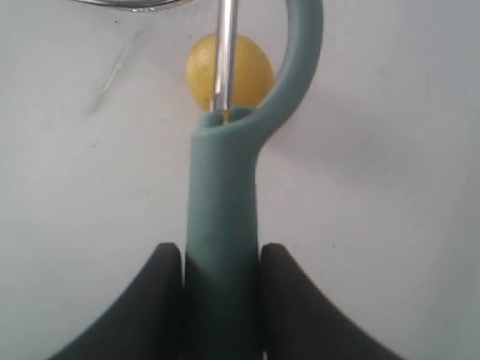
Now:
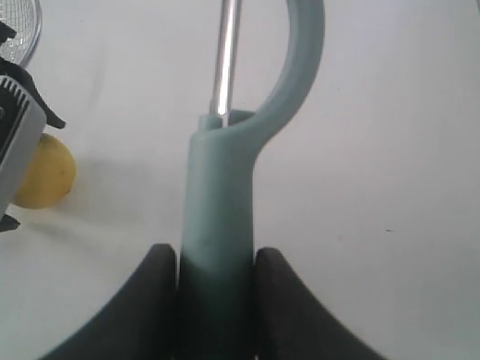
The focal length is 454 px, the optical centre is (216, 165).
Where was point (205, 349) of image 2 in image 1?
on the gripper
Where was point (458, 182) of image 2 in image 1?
out of view
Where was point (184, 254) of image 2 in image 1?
on the gripper
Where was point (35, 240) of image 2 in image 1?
hidden
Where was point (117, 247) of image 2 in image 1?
[293, 186]
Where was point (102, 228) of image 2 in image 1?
[282, 160]
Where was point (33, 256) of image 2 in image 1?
hidden
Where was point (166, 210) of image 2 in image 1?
[356, 161]
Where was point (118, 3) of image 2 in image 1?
out of view
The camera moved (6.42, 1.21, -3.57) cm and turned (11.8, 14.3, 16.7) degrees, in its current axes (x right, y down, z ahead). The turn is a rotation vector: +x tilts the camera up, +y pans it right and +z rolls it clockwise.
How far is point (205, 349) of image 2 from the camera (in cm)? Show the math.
Same point in image 1: it moves with the camera, so can't triangulate
Depth by eye: about 8.6 cm
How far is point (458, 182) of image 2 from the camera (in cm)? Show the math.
Same point in image 1: out of view, so can't triangulate
Depth by eye: about 41.4 cm
